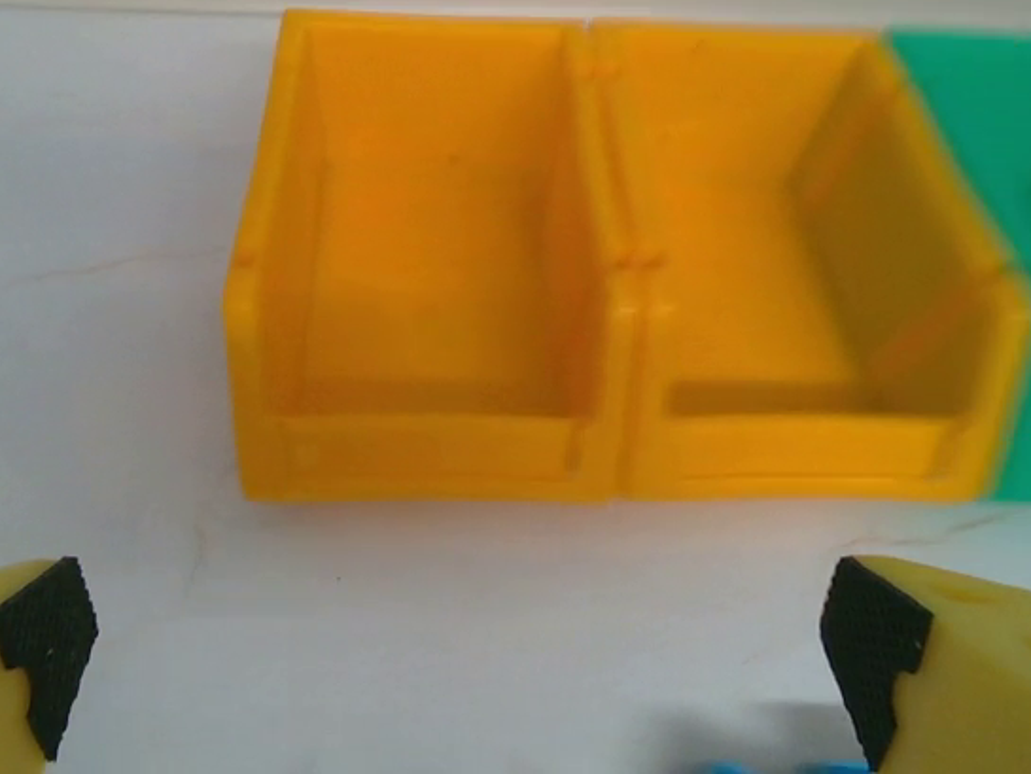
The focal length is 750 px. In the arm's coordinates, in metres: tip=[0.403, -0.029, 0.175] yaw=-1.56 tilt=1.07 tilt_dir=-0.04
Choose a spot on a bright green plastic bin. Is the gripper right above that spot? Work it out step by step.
Bright green plastic bin: pixel (978, 112)
Spot straight below the gripper: (414, 742)
Gap right in the picture ≈ 0.237 m
Gap up in the picture ≈ 0.229 m
Picture right, in the arm's axes = (cos(yaw), sin(yaw)) = (cos(-1.56), sin(-1.56)) = (0.011, -1.000)
Picture up, in the arm's axes = (-sin(yaw), cos(yaw)) = (1.000, 0.011)
Move = gap right * picture right + gap up * picture up = 0.237 * (0.011, -1.000) + 0.229 * (1.000, 0.011) = (0.232, -0.234) m
Goal = tip + move = (0.403, -0.029) + (0.232, -0.234) = (0.635, -0.263) m
Distance to move = sqrt(0.232^2 + (-0.234)^2) = 0.330 m
Lined up (within 0.02 m)? 0.330 >= 0.02, so no
